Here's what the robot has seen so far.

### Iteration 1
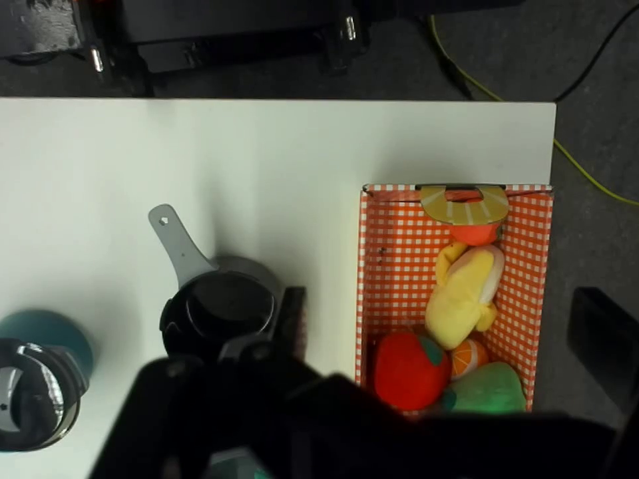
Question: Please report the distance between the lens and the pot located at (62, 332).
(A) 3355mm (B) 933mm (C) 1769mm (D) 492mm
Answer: D


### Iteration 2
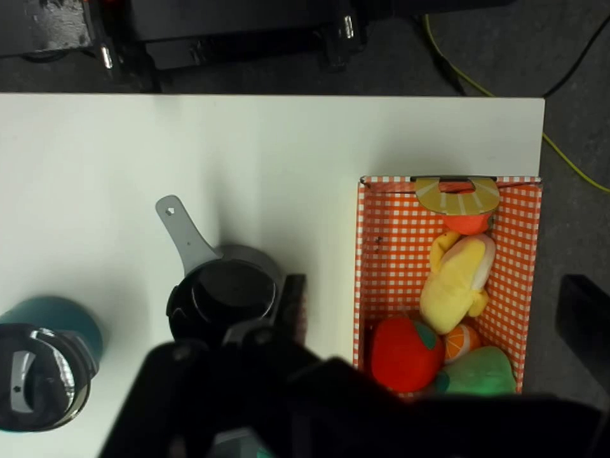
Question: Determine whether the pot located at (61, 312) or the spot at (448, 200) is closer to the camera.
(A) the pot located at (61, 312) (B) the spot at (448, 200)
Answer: B

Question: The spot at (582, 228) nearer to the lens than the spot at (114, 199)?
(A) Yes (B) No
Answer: B

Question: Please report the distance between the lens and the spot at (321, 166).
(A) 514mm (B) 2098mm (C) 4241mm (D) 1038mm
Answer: A

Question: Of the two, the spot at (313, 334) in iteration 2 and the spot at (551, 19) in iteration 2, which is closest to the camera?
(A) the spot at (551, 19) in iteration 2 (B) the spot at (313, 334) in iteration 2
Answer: B


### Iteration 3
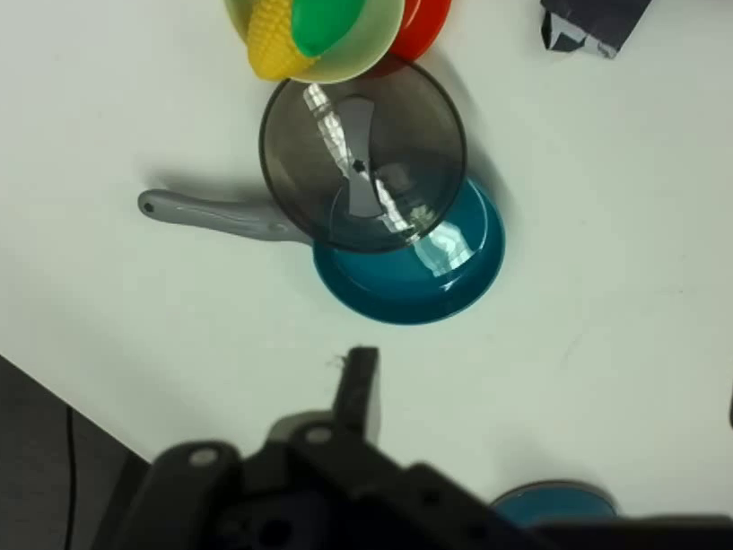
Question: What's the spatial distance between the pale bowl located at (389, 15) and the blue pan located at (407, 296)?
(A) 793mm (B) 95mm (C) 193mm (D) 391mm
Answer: C

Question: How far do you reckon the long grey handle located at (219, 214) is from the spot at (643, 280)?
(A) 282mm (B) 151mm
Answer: A

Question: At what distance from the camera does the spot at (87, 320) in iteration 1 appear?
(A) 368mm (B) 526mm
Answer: B

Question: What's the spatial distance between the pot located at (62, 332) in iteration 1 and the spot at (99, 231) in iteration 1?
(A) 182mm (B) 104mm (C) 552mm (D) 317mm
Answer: B

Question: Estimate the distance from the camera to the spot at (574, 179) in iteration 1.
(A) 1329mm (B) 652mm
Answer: A

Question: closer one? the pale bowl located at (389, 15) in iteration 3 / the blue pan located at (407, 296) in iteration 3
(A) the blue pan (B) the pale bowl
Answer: B

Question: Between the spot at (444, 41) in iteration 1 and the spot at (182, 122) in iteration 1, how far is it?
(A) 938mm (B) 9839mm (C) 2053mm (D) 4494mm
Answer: A

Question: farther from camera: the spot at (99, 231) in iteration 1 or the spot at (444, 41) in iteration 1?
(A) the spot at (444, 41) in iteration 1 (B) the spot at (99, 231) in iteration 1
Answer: A

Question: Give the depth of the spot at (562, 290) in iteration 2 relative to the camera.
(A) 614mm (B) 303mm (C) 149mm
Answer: C

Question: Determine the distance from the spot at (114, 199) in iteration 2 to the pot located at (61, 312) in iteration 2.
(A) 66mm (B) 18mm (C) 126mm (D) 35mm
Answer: C

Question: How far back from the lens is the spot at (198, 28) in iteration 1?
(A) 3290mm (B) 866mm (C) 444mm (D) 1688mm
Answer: C

